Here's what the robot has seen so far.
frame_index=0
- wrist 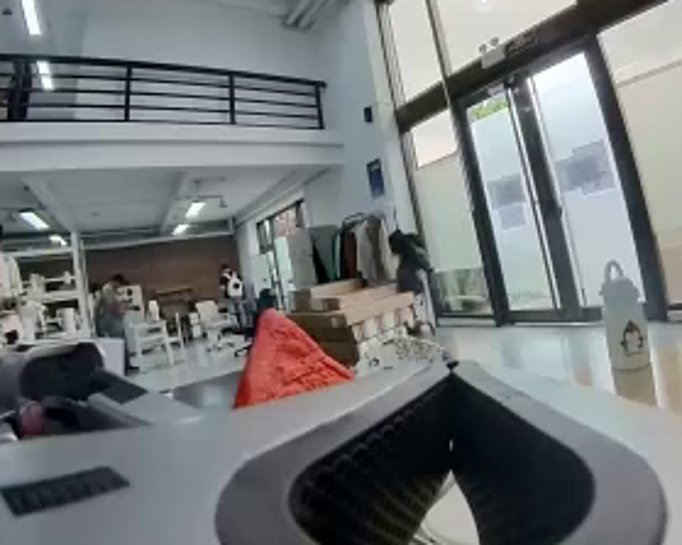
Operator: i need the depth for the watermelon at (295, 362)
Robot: About 0.16 m
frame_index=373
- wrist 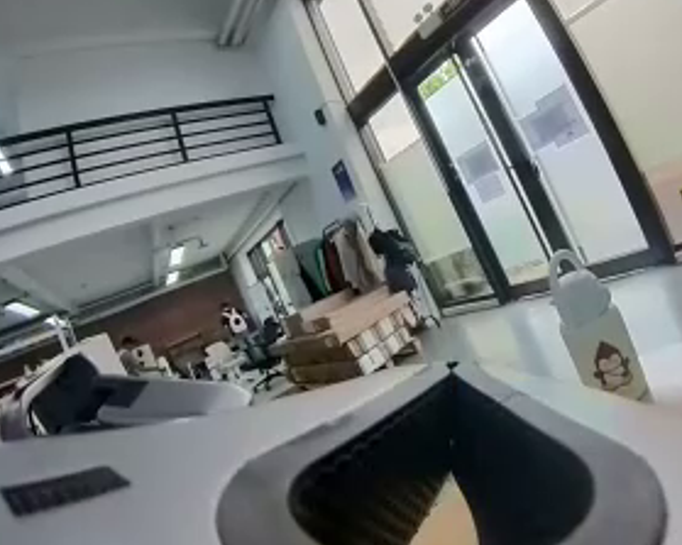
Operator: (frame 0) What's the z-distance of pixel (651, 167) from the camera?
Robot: About 1.97 m
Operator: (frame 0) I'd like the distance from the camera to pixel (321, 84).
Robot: About 4.81 m
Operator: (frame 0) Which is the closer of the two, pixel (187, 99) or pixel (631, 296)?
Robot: Pixel (631, 296)
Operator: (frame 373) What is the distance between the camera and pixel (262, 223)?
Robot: About 5.95 m
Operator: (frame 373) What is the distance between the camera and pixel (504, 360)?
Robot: About 2.25 m
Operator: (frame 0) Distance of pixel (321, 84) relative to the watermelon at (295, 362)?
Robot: About 5.35 m
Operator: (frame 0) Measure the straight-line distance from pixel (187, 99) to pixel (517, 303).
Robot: About 4.30 m
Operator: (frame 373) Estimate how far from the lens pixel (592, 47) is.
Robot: About 1.75 m
